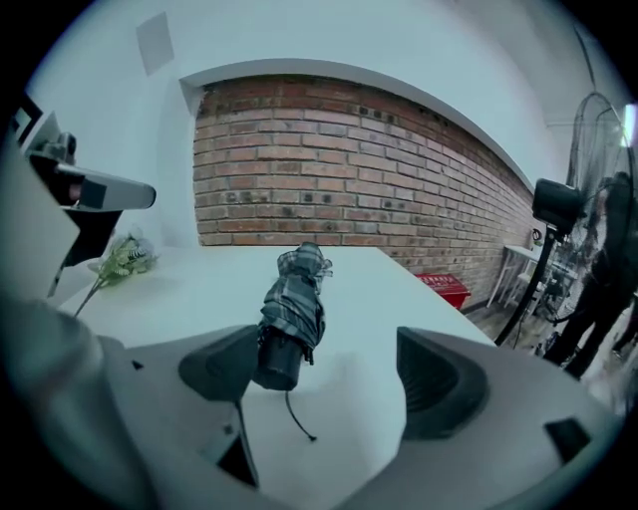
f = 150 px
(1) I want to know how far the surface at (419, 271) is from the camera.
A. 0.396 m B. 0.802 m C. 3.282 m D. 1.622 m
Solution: B
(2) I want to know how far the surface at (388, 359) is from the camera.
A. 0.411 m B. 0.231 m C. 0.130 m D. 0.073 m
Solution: C
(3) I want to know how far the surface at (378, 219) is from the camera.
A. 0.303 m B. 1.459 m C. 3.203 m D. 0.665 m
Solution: D
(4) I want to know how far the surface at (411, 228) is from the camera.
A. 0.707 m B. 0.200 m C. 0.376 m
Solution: A
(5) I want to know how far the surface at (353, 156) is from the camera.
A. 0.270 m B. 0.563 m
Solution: B
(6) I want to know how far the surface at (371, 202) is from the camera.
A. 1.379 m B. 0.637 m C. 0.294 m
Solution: B
